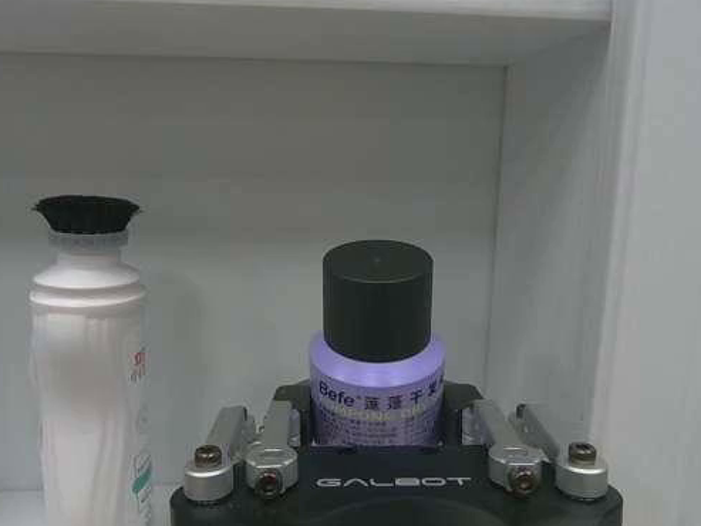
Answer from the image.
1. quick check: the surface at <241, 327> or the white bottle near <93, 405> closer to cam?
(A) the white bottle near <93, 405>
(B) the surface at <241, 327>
(A)
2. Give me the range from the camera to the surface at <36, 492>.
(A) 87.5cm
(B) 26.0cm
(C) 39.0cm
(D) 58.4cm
(B)
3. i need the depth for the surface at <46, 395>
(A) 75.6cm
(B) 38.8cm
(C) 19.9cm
(C)
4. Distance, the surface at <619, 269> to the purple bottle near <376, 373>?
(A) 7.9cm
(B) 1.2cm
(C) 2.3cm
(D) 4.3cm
(A)
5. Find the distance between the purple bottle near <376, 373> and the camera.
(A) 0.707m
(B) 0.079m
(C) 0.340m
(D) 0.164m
(D)
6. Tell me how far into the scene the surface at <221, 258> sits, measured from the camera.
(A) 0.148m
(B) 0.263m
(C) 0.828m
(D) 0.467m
(B)
